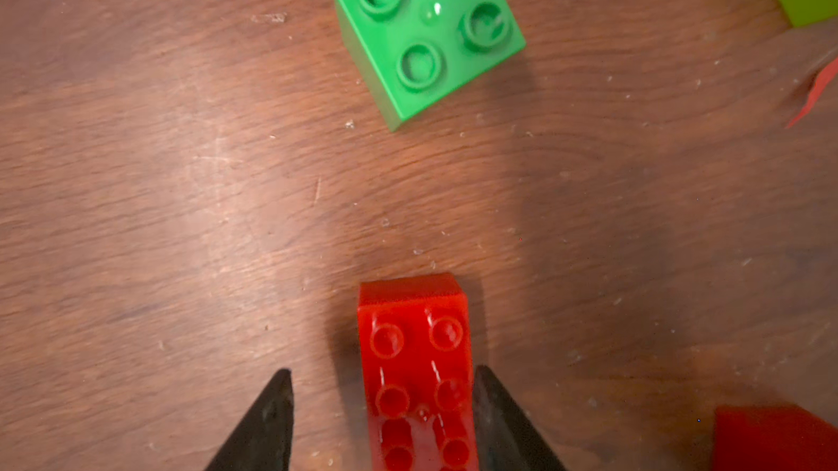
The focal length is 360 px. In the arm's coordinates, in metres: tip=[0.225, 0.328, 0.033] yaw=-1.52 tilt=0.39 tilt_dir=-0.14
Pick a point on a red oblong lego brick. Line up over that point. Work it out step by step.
Red oblong lego brick: pixel (414, 371)
Where the gripper would land: (387, 385)
Error right in the picture ≈ 0.008 m
Error up in the picture ≈ 0.003 m
Picture right, in the arm's axes = (cos(yaw), sin(yaw)) = (cos(-1.52), sin(-1.52)) = (0.051, -0.999)
Picture up, in the arm's axes = (-sin(yaw), cos(yaw)) = (0.999, 0.051)
Move = error right × picture right + error up × picture up = 0.008 × (0.051, -0.999) + 0.003 × (0.999, 0.051) = (0.003, -0.008) m
Target = tip + move = (0.225, 0.328) + (0.003, -0.008) = (0.228, 0.320) m
Distance to move = √(0.003² + (-0.008)²) = 0.009 m
Lined up already (within 0.02 m)? 0.009 < 0.02, so yes
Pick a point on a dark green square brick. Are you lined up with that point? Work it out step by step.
Dark green square brick: pixel (428, 13)
Where the gripper would land: (387, 385)
Error right in the picture ≈ 0.008 m
Error up in the picture ≈ 0.087 m
Picture right, in the arm's axes = (cos(yaw), sin(yaw)) = (cos(-1.52), sin(-1.52)) = (0.051, -0.999)
Picture up, in the arm's axes = (-sin(yaw), cos(yaw)) = (0.999, 0.051)
Move = error right × picture right + error up × picture up = 0.008 × (0.051, -0.999) + 0.087 × (0.999, 0.051) = (0.087, -0.004) m
Target = tip + move = (0.225, 0.328) + (0.087, -0.004) = (0.312, 0.324) m
Distance to move = √(0.087² + (-0.004)²) = 0.087 m
Lined up (within 0.02 m)? 0.087 ≥ 0.02, so no
